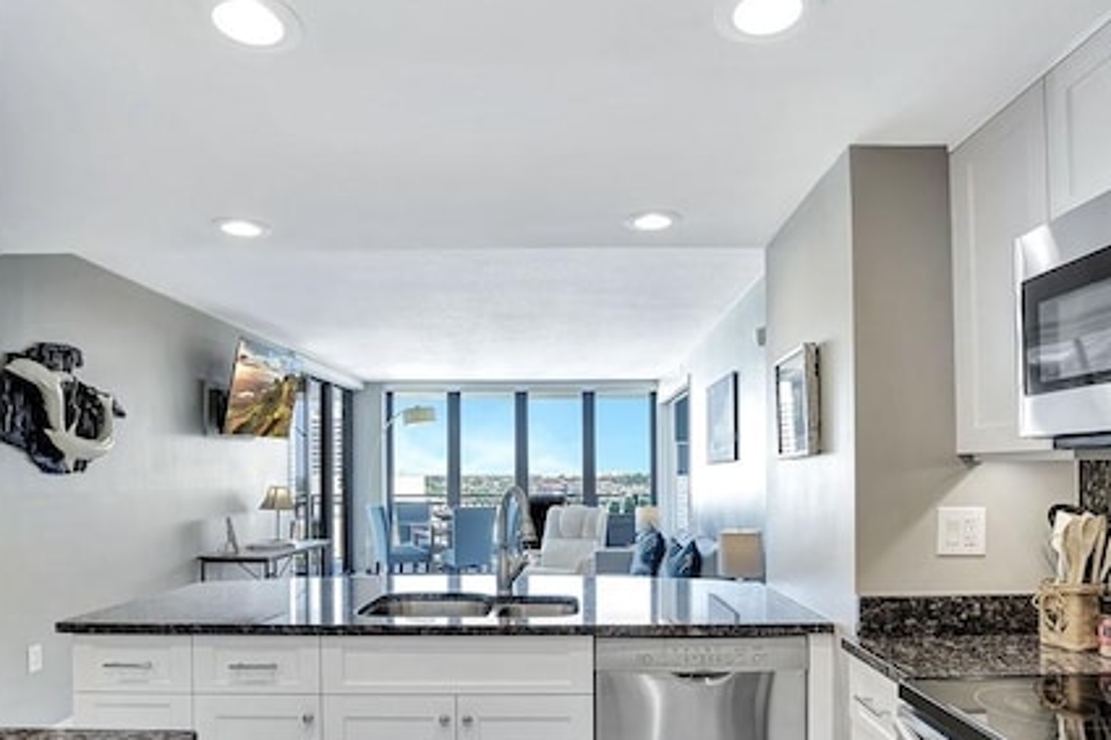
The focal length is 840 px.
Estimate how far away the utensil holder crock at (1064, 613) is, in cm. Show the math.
Edges: (1068, 583), (1068, 652)
True span ≈ 16.0 cm
Apparent span = 652 - 583 = 69 px
Distance = focal length × true span / apparent span = 840 × 16.0 / 69 = 194.8 cm
